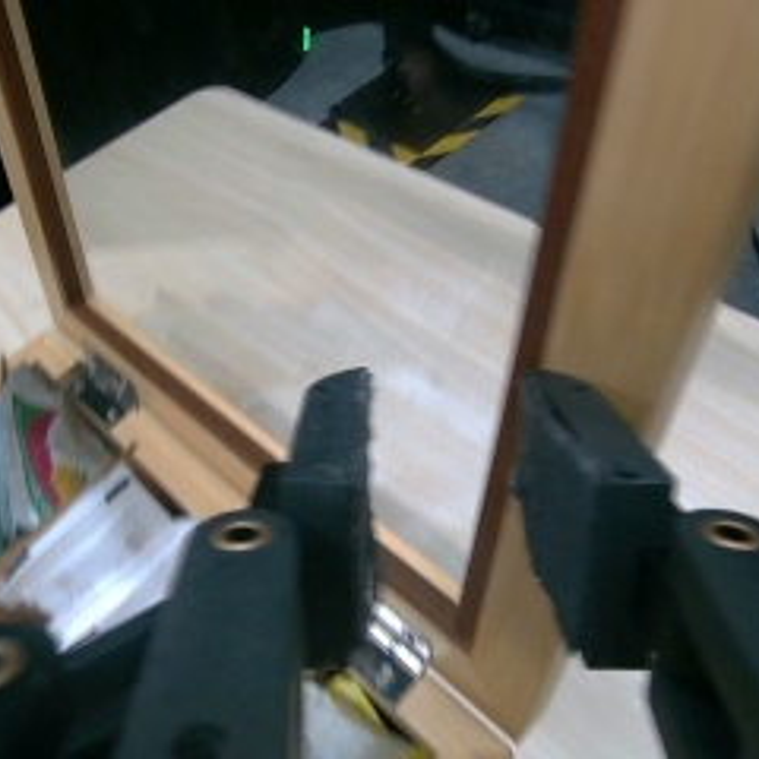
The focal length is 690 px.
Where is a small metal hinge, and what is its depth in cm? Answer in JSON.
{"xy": [393, 659], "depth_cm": 17.6}
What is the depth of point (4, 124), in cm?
21.4
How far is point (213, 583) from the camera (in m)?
0.06
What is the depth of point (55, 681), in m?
0.06
